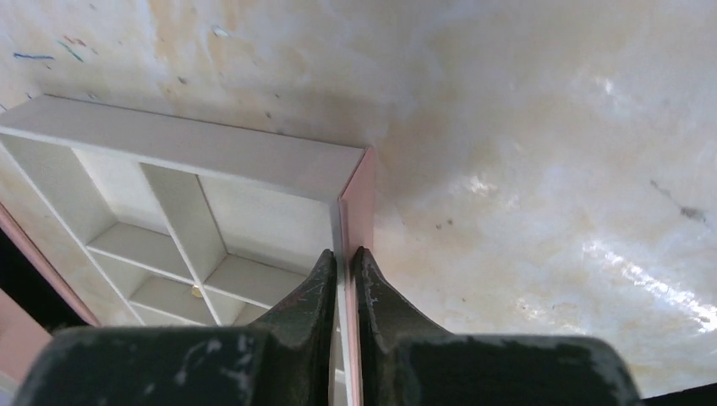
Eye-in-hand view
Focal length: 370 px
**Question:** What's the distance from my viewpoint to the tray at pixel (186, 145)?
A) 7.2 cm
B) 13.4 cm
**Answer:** B)

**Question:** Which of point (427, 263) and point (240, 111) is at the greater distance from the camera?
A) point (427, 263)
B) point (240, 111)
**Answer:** A)

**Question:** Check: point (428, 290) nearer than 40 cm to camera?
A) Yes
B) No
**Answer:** A)

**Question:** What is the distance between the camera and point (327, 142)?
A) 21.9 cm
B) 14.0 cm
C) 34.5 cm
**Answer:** B)

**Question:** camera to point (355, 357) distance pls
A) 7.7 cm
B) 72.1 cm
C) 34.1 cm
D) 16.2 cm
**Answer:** D)

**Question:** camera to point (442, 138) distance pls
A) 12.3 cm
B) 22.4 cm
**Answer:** A)

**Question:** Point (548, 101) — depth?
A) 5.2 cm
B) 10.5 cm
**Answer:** B)

